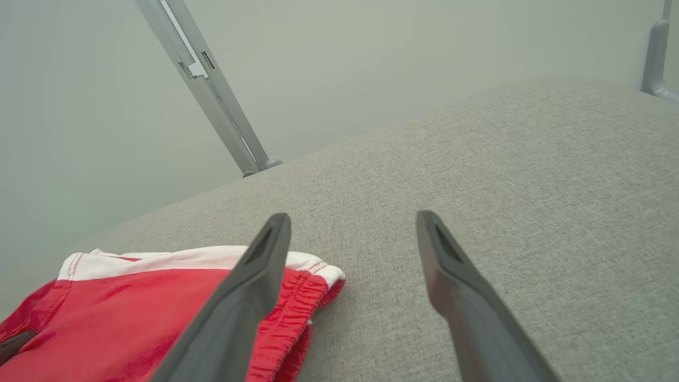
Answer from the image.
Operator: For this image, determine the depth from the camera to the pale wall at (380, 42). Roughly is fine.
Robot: 0.65 m
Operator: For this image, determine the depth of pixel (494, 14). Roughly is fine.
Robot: 0.65 m
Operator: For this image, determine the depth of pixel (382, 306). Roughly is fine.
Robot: 0.19 m
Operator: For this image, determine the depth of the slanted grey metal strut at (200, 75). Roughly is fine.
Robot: 0.64 m
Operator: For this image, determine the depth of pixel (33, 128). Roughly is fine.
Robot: 0.65 m
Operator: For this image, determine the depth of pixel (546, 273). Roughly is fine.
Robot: 0.17 m
